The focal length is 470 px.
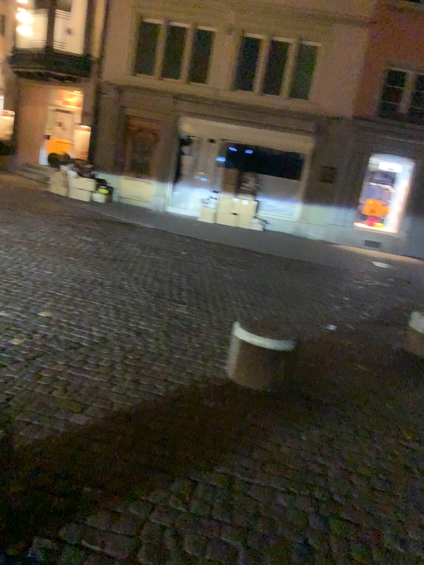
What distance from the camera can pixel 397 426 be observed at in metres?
3.02

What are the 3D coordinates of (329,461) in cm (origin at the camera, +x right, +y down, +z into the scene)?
(63, 98, 249)

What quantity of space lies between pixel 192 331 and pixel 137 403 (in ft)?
4.95

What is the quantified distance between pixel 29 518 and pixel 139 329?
7.78ft

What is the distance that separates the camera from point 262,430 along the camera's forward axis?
8.87ft

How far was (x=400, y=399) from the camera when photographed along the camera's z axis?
3451 millimetres

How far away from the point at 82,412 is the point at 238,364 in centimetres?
116

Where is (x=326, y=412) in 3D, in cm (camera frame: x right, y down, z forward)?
(75, 89, 305)

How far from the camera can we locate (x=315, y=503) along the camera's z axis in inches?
84.1

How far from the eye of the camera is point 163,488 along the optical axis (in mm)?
2057

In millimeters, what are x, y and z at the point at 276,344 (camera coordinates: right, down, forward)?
(439, 461, 3170)

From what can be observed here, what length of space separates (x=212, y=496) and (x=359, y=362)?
8.26ft

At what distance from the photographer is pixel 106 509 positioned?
6.16 feet

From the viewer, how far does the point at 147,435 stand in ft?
8.08

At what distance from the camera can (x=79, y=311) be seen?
13.7ft

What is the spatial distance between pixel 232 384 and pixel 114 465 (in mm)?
1257

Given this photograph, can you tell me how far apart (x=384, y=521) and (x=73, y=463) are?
4.65ft

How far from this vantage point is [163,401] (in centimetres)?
286
